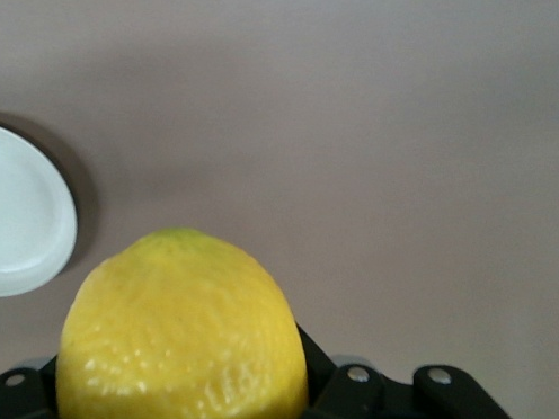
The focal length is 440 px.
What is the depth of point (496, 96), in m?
0.41
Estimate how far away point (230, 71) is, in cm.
39.9
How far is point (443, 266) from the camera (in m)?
0.48
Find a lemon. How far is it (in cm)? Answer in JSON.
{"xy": [180, 336], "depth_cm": 10.0}
